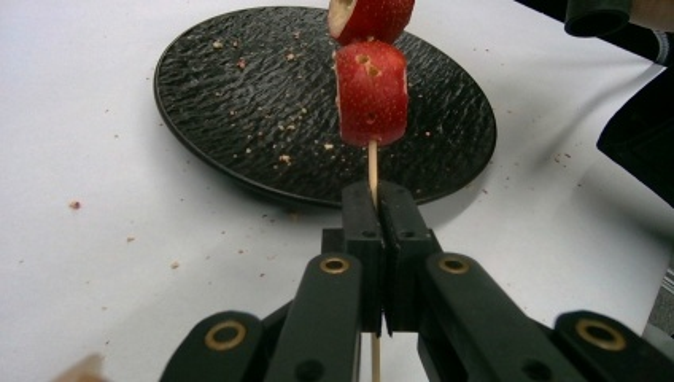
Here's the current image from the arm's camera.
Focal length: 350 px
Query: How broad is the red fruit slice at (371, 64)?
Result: Approximately 0.019 meters.
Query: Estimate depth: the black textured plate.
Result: It's about 0.222 meters away.
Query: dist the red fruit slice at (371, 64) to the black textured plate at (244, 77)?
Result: Best guess: 0.153 meters.
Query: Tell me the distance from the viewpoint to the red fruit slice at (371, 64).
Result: It's roughly 0.092 meters from the lens.
